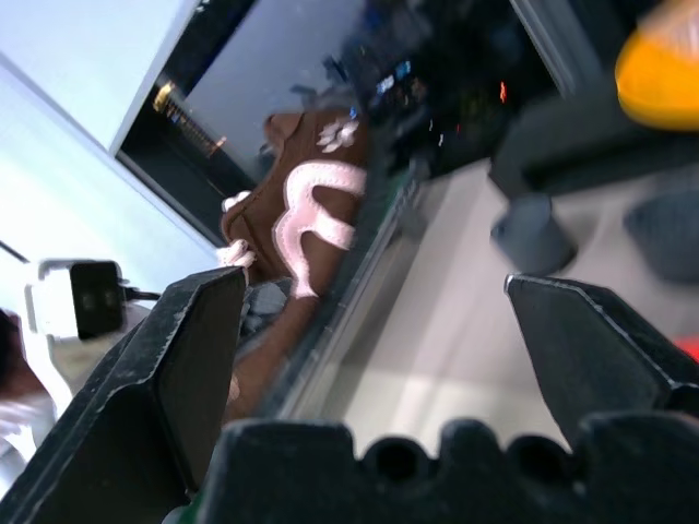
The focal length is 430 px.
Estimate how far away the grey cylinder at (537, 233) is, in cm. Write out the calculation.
True size ≈ 5.5 cm
Edges: (504, 252), (557, 223)
Size in the image = √((557 - 504)² + (252 - 223)²) = 60 px
Depth = focal length · true size / size in the image = 430 · 5.5 / 60 = 39.4 cm
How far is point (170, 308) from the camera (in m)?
0.07
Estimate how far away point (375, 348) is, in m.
0.54
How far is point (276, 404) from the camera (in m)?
0.47
